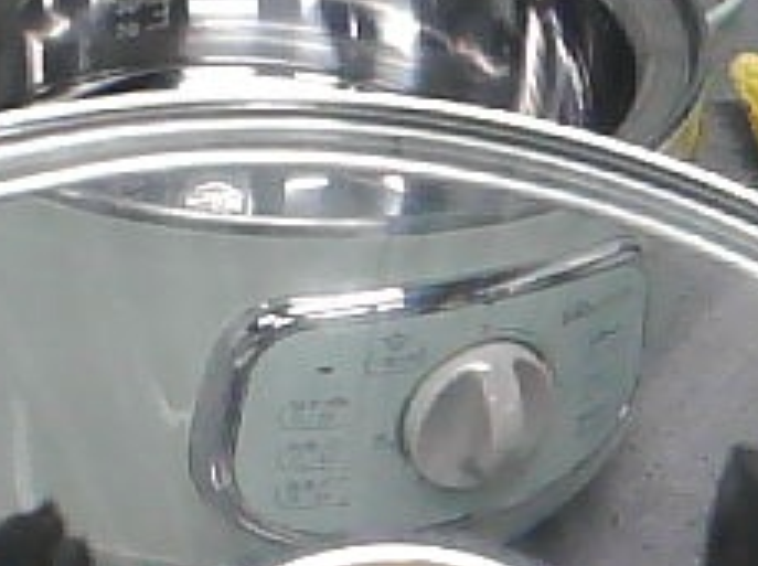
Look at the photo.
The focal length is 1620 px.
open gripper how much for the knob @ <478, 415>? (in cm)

3.9

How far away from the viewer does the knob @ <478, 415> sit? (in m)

0.369

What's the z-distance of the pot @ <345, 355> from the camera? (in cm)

35.4

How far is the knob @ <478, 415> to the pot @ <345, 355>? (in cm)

3.6

